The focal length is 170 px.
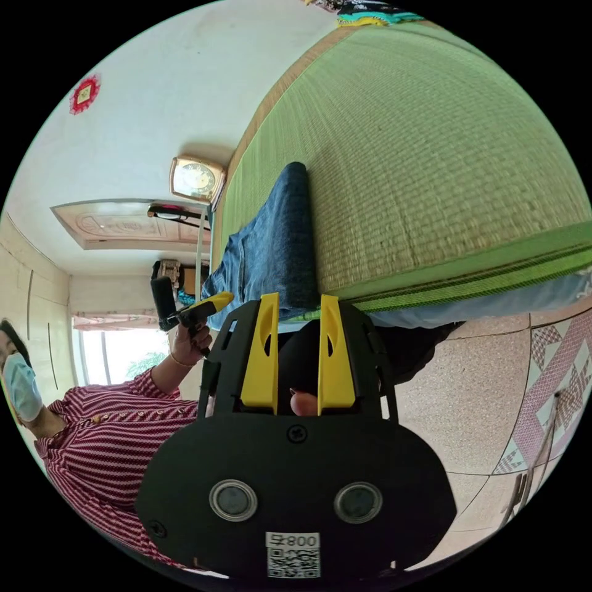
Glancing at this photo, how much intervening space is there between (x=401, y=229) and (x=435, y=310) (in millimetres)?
107

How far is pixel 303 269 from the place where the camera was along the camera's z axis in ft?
0.86

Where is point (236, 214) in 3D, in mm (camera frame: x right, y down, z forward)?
(-294, -416, 719)

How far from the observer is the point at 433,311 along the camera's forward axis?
0.18 metres

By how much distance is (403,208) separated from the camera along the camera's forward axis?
0.524 ft

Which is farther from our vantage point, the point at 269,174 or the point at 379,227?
the point at 269,174

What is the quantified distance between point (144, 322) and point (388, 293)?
3922mm

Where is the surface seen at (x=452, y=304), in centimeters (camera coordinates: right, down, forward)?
(17.7, 0.1, 15.5)

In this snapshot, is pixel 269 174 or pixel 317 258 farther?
pixel 269 174

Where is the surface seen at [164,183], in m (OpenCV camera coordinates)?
(-1.127, -1.010, 0.977)

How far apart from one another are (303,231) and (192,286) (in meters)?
2.96

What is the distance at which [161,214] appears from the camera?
1240 mm

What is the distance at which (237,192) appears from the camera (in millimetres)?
728

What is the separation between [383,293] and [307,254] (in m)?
0.13

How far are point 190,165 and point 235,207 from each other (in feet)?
2.30

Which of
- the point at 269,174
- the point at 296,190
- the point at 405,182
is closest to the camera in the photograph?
the point at 405,182

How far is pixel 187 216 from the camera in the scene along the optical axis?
54.13 inches

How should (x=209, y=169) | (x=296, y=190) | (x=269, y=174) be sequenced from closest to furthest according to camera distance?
(x=296, y=190), (x=269, y=174), (x=209, y=169)

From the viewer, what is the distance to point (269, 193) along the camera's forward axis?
43.4 centimetres

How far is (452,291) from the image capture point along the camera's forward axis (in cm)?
13.6

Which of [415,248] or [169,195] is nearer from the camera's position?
[415,248]

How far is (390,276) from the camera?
0.18 metres

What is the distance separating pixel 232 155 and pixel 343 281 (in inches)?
52.91
